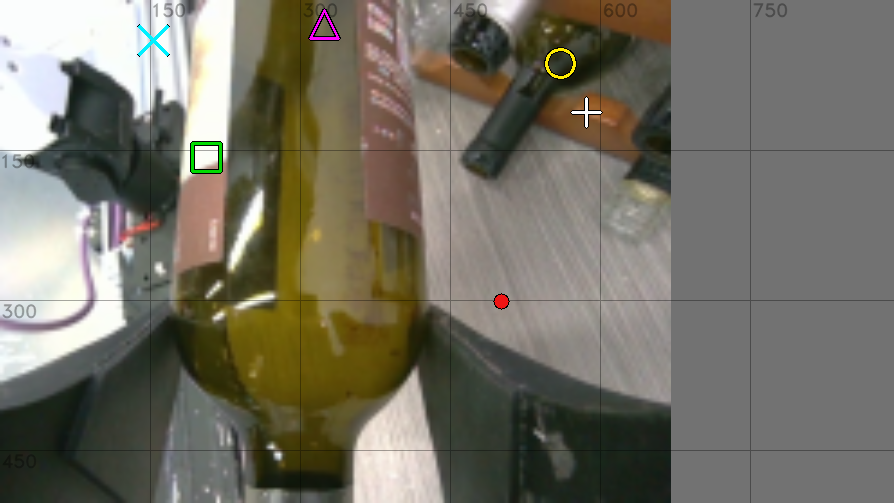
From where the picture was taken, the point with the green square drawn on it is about twelve centimetres away.
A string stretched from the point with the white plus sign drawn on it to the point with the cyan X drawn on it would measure forty-seven centimetres.
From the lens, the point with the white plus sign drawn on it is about thirty centimetres away.
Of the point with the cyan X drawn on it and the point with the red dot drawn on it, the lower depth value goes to the point with the red dot drawn on it.
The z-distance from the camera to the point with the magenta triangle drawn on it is twelve centimetres.
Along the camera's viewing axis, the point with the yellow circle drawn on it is twenty-nine centimetres out.
